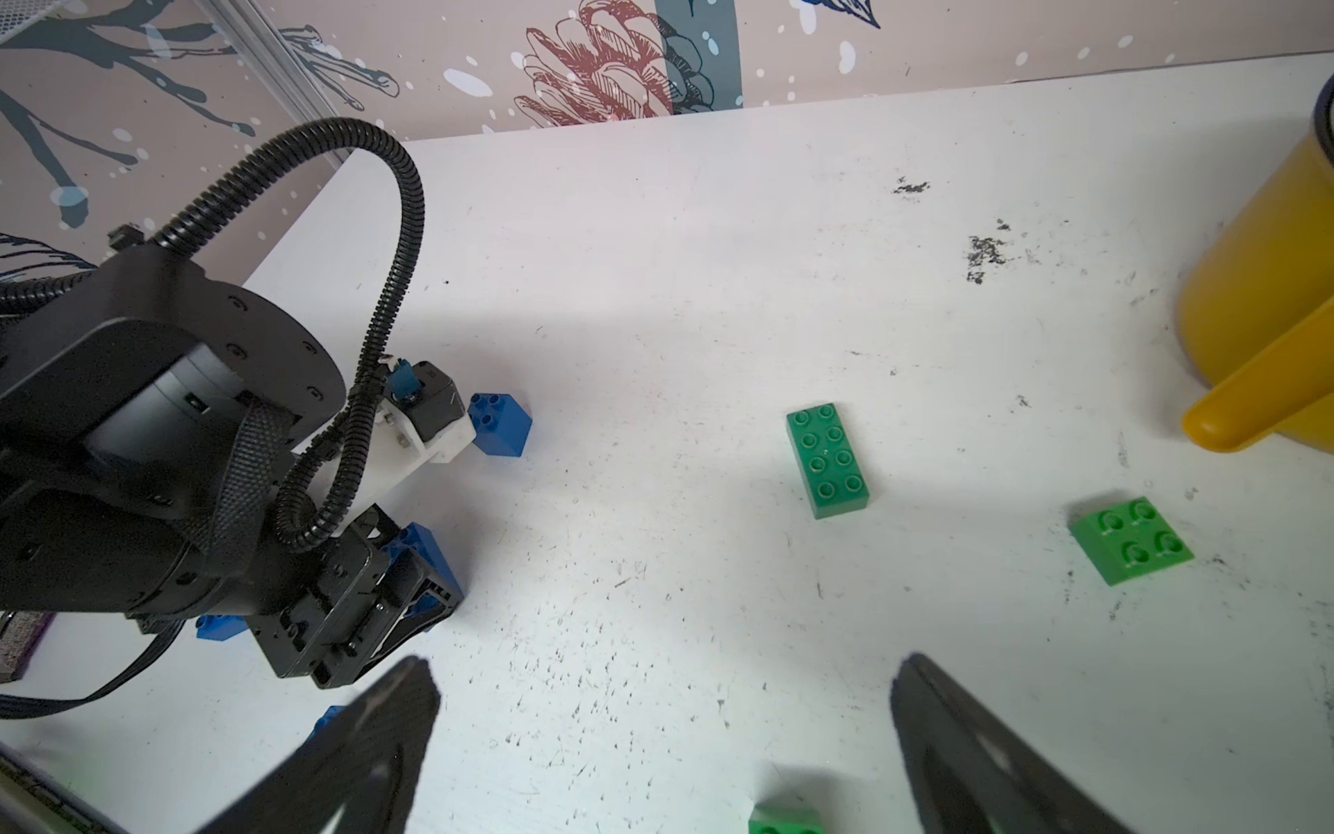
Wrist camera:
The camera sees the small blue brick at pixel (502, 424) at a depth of 0.346 meters.
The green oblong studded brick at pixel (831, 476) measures 0.033 meters across.
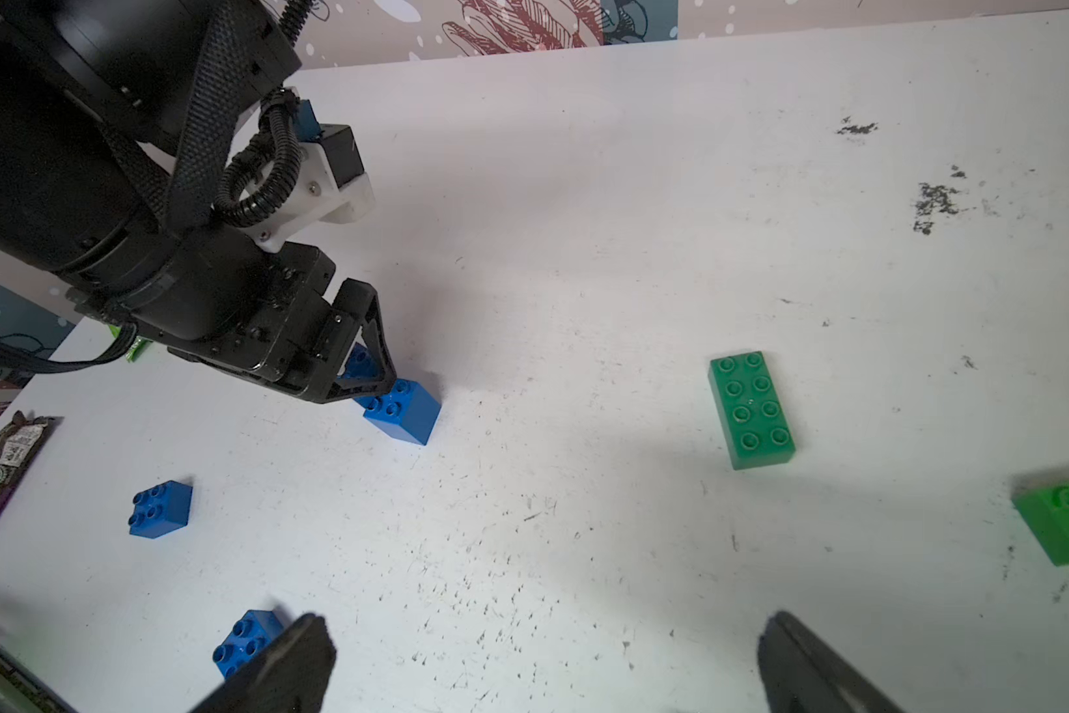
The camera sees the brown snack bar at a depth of 0.425 meters.
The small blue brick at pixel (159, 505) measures 0.040 meters across.
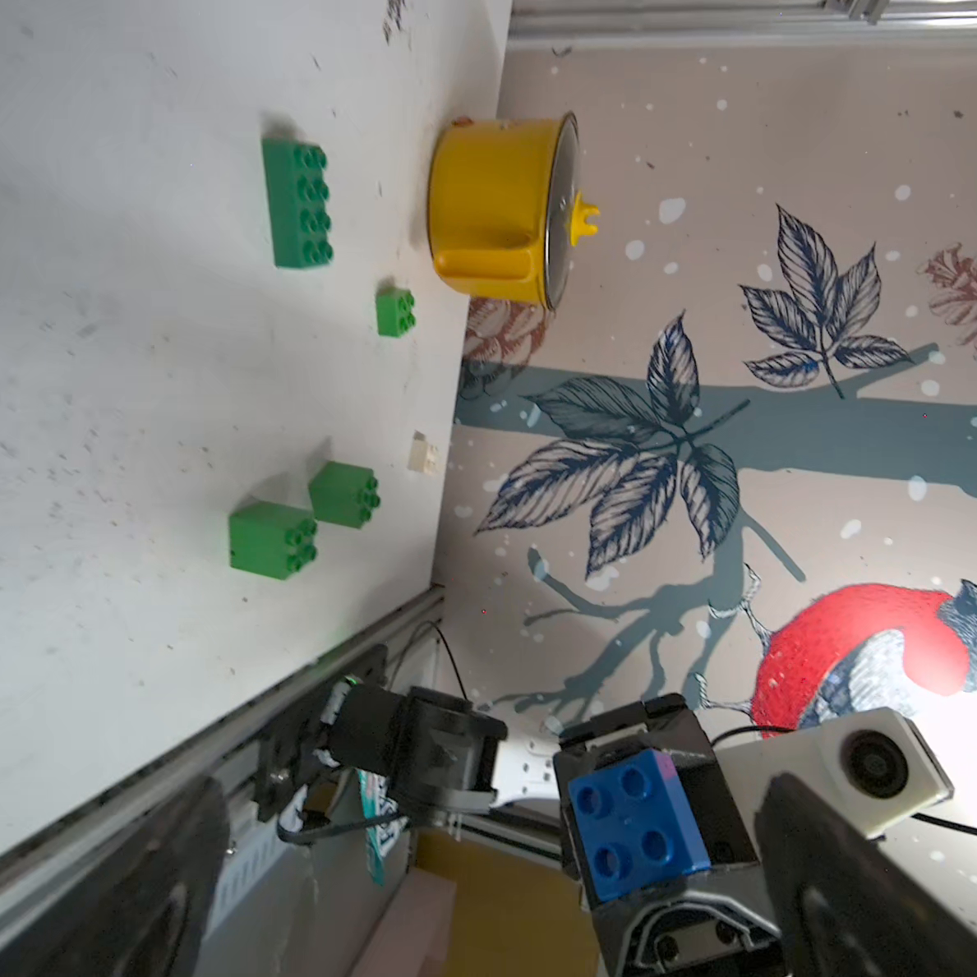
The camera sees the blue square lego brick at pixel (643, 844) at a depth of 0.166 meters.
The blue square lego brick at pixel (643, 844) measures 0.035 meters across.
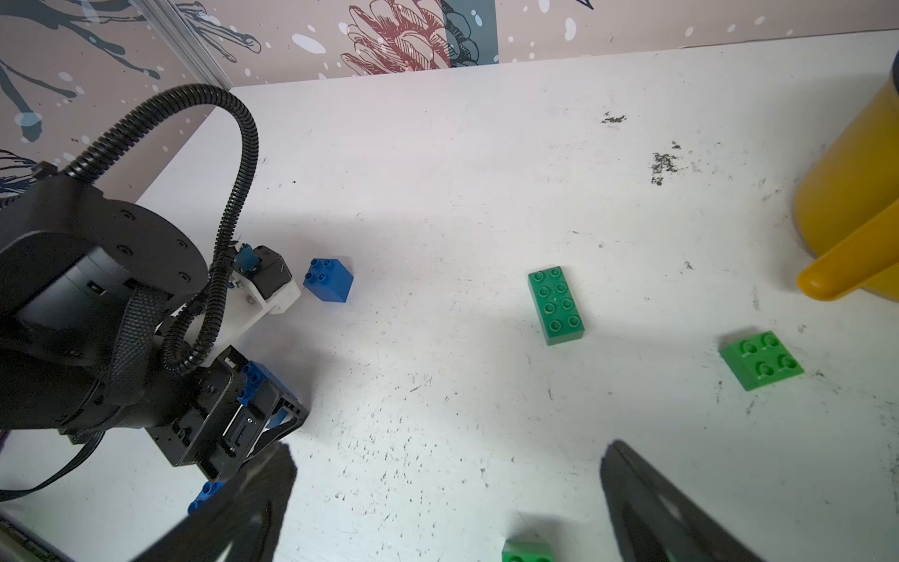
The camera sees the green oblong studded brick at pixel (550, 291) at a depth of 0.295 meters.
